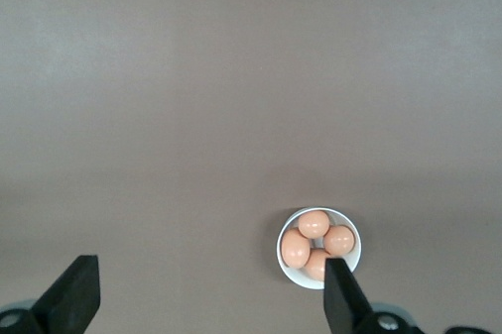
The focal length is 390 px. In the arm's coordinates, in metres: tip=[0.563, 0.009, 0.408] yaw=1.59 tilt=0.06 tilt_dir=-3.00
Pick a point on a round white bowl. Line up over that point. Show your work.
Round white bowl: at (282, 233)
Going straight down, the gripper lands at: (232, 151)
Offset right in the image ≈ 0.069 m
Offset up in the image ≈ -0.116 m
Image right, in the arm's axes = (cos(yaw), sin(yaw)) = (cos(1.59), sin(1.59)) = (-0.019, 1.000)
Image up, in the arm's axes = (-sin(yaw), cos(yaw)) = (-1.000, -0.019)
Move = offset right × image right + offset up × image up = 0.069 × (-0.019, 1.000) + (-0.116) × (-1.000, -0.019) = (0.115, 0.071) m
Target = tip + move = (0.563, 0.009) + (0.115, 0.071) = (0.678, 0.080) m
Distance to move = √(0.115² + 0.071²) = 0.135 m
Already lined up (within 0.02 m)? 0.135 ≥ 0.02, so no
